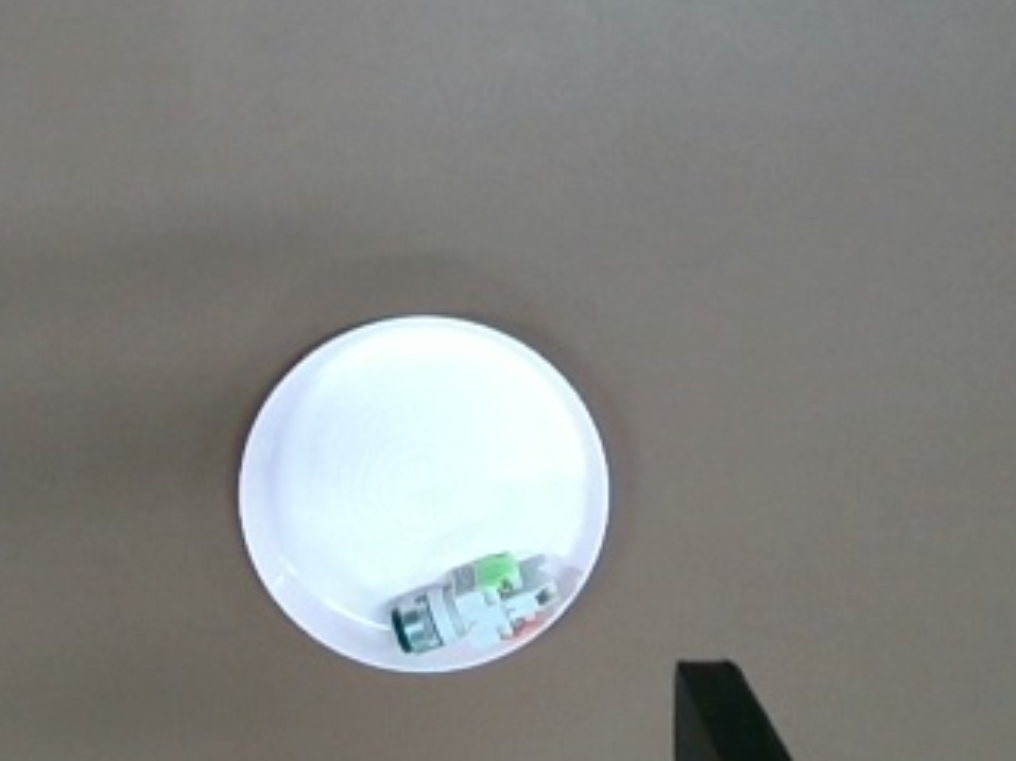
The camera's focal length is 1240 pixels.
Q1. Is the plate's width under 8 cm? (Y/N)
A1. N

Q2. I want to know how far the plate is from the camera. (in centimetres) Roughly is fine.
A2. Its depth is about 62 cm.

